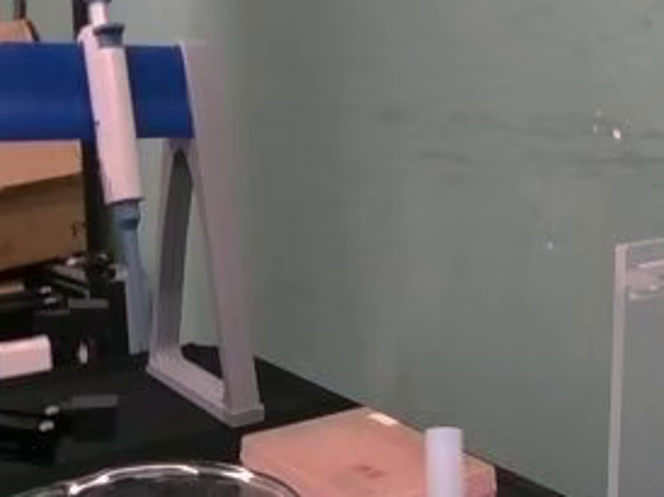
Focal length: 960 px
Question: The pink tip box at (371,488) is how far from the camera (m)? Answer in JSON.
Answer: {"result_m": 0.444}

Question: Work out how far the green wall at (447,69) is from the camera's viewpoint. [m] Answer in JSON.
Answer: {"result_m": 1.009}

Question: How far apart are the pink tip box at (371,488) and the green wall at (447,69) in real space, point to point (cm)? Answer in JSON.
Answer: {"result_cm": 64.9}

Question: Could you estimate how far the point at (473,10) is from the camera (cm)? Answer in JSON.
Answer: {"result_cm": 96.4}

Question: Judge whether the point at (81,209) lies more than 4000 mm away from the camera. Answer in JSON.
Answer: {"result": false}

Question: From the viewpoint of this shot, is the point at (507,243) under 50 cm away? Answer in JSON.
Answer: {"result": false}

